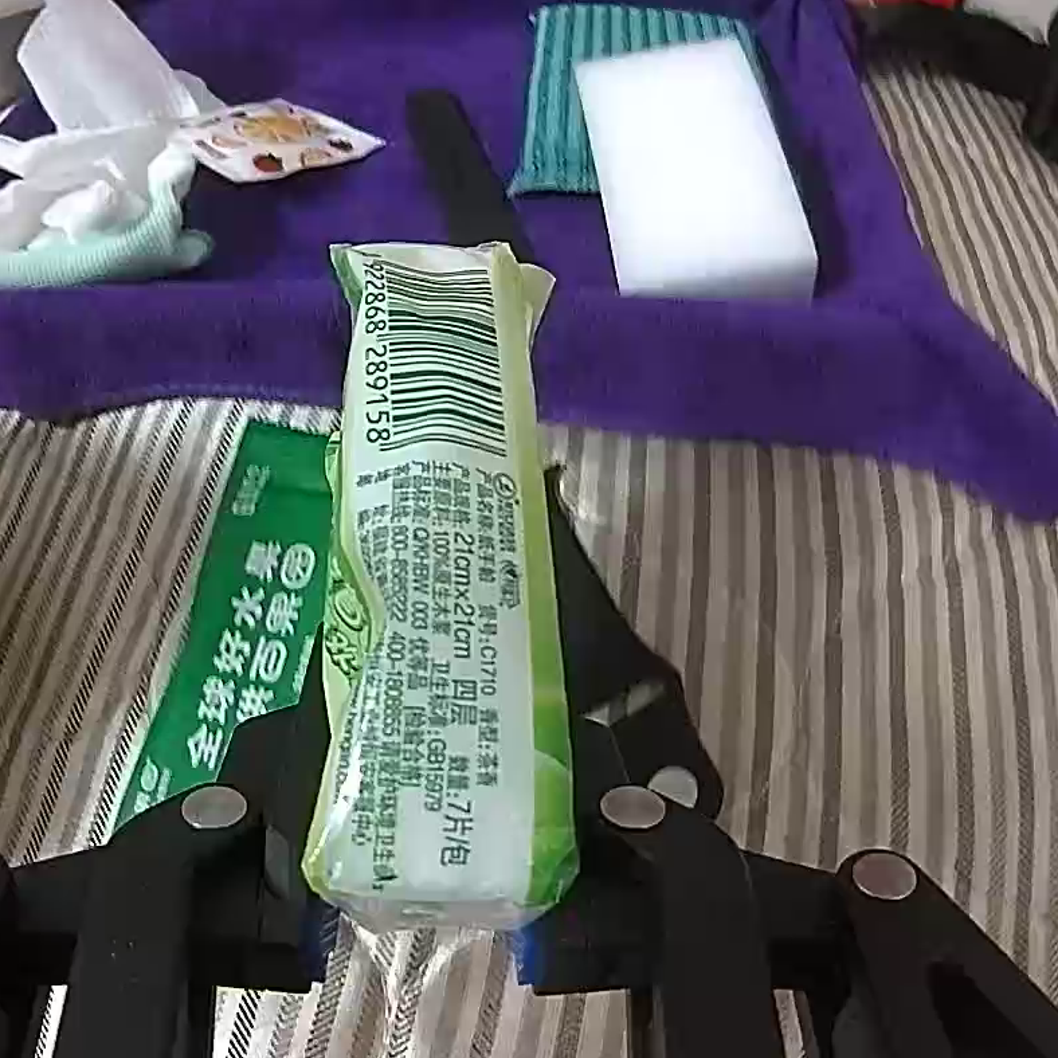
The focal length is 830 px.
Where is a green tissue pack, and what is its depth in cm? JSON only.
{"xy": [439, 818], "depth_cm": 6.7}
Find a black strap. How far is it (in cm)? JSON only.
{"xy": [1021, 73], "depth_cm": 25.2}
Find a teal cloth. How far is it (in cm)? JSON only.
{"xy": [565, 30], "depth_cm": 28.6}
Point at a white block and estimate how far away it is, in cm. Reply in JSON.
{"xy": [700, 194], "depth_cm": 19.0}
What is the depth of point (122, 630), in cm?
19.7
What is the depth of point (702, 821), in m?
0.074
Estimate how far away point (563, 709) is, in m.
0.074
